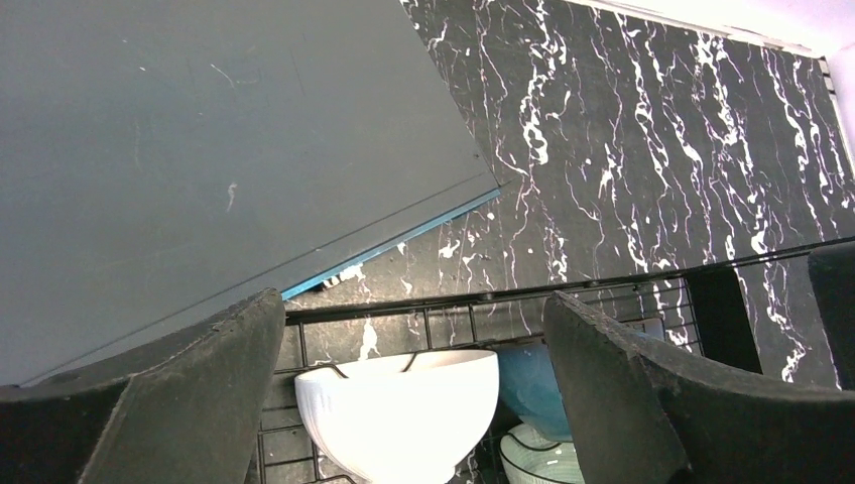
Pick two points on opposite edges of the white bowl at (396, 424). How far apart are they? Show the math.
Real size: about 10.0 cm
Edge pixels: (308, 431), (494, 411)
Apparent size = sqrt((494 - 308)^2 + (431 - 411)^2) = 187 px
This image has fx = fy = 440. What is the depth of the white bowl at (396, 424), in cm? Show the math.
Distance = focal length * real size / apparent size = 440 * 10.0 / 187 = 23.5 cm
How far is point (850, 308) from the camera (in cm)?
14.2
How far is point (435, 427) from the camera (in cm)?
22.2
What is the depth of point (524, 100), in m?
0.43
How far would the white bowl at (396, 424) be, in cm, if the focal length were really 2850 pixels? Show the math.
Distance = focal length * real size / apparent size = 2850 * 10.0 / 187 = 152.4 cm
